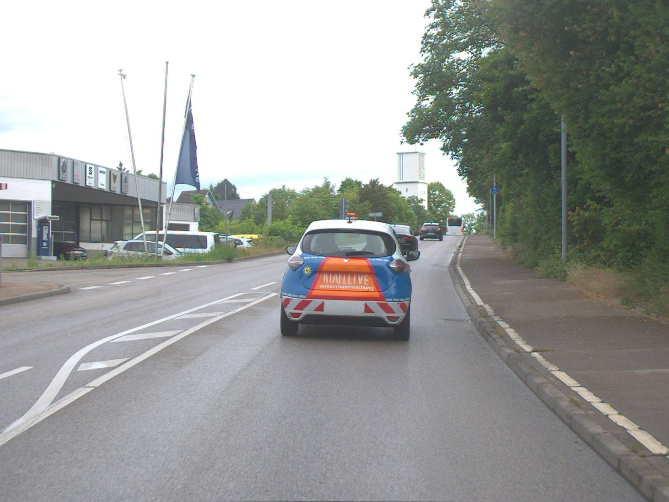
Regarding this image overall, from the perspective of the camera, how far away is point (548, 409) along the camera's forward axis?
40.0ft

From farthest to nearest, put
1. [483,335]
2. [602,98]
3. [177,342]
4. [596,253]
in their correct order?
[596,253] → [602,98] → [483,335] → [177,342]

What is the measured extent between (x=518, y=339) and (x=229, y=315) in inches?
232

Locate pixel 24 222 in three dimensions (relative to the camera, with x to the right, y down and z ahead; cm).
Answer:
(-1615, -146, 7464)

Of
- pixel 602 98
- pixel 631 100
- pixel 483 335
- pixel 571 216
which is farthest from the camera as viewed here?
pixel 571 216

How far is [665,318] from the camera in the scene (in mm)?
20336

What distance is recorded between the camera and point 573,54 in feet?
73.8

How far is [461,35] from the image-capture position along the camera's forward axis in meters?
48.8

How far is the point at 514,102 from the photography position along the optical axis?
3925 centimetres

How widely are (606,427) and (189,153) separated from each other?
139 ft

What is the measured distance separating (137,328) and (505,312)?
21.7 feet

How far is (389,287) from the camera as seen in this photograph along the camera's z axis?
17719mm

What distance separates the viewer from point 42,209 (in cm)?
7545

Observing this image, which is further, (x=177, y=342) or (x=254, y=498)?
(x=177, y=342)

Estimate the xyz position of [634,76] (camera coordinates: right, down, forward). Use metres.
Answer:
(4.43, -2.56, 21.16)

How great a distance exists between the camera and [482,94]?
158 feet

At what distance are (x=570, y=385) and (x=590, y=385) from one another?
0.61 ft

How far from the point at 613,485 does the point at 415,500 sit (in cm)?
139

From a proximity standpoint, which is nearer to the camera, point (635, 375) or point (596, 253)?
point (635, 375)

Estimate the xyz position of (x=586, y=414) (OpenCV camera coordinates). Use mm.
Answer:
(1945, 1255, 11069)

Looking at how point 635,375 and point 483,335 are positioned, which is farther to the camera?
point 483,335

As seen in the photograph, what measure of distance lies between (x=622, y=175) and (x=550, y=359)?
10170 mm

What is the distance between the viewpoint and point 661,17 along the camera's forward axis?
70.3ft
